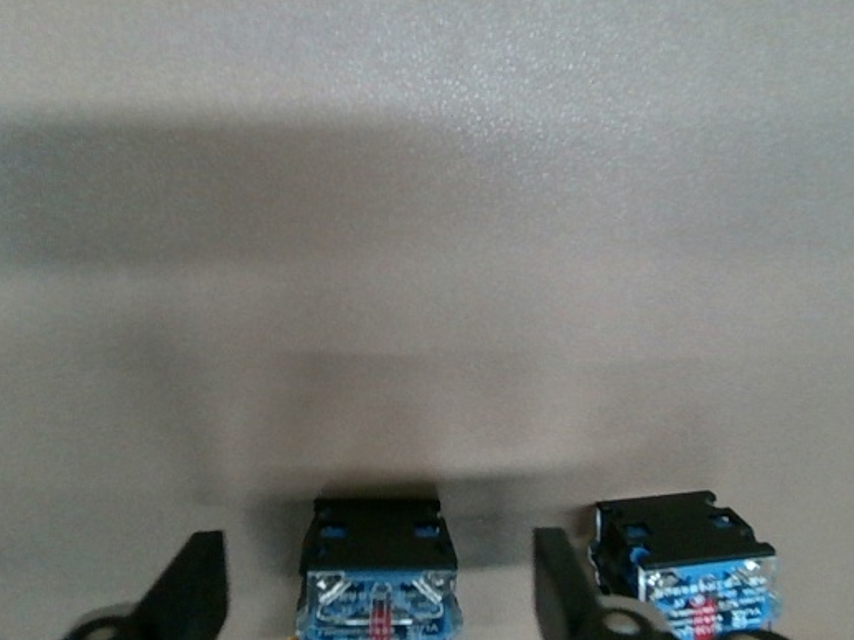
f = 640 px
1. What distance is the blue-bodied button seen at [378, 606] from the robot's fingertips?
It measures 2.6 centimeters.
